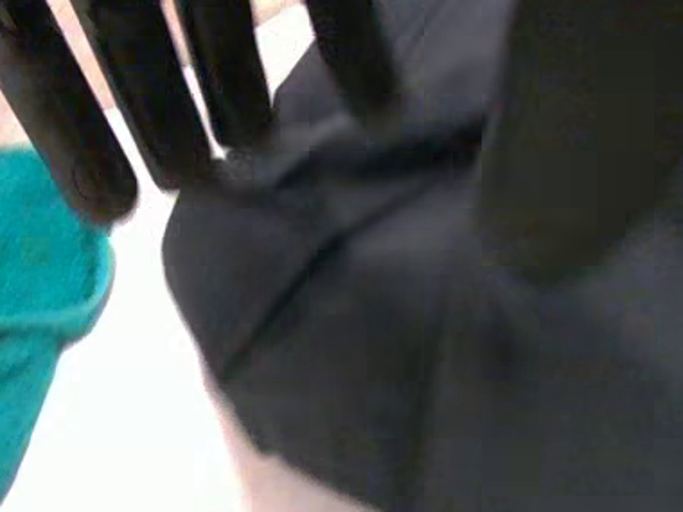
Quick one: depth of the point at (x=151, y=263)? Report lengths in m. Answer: 0.385 m.
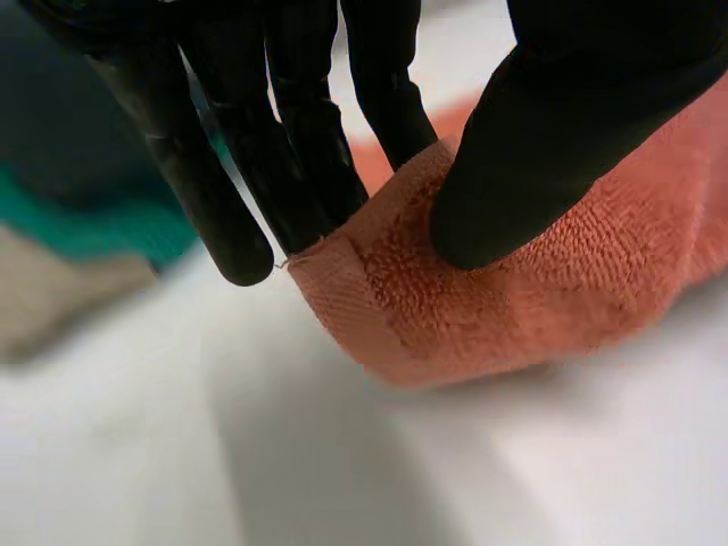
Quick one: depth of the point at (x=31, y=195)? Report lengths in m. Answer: 0.281 m.
